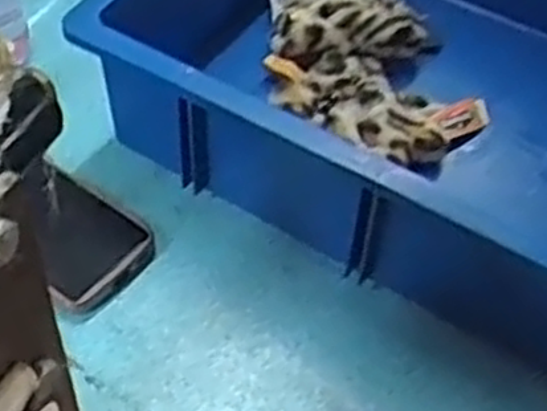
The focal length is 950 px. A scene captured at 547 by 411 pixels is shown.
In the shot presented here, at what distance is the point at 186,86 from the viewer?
1.884 feet

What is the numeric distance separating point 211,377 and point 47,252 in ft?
0.543

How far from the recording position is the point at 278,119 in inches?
21.68

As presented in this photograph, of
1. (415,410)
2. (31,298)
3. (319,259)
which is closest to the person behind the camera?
(31,298)

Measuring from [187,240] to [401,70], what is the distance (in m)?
0.231

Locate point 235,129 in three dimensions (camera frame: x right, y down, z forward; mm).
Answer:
(-24, -46, 583)

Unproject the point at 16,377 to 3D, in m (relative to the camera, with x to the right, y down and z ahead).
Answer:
(-0.060, 0.040, 0.216)

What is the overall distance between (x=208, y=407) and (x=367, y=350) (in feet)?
0.341

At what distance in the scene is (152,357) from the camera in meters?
0.572

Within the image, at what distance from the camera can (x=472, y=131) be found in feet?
2.241

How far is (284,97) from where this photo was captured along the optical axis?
68.7 cm

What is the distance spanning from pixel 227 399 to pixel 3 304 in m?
0.358

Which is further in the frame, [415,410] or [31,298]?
[415,410]

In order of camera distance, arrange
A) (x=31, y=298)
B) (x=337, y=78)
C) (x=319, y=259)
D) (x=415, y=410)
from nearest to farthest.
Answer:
(x=31, y=298) < (x=415, y=410) < (x=319, y=259) < (x=337, y=78)

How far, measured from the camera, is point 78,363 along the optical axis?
1.852 feet

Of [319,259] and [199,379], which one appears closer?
[199,379]

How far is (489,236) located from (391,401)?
674 mm

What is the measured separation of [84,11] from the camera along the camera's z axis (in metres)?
0.621

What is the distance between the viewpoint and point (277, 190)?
2.022ft

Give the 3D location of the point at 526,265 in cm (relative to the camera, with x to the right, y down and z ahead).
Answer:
(29.5, 7.2, 115.2)

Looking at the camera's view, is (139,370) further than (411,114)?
No

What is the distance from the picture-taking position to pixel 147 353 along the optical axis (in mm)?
575

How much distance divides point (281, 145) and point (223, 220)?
0.340 ft
